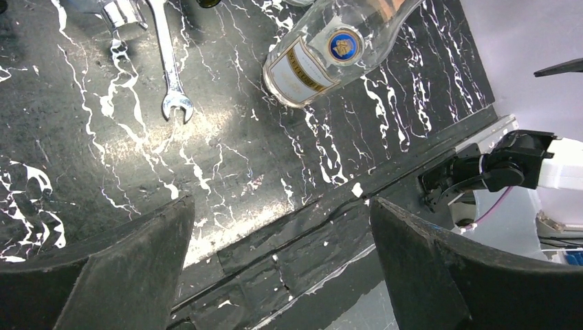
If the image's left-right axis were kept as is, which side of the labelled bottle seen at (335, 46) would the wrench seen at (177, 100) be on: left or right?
Left
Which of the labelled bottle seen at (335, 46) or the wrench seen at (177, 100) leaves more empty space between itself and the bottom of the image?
The labelled bottle
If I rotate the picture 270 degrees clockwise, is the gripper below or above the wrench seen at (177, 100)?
Above
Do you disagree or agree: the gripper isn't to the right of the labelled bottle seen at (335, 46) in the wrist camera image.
Agree
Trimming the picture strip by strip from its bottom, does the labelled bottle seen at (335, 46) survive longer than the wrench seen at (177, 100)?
Yes
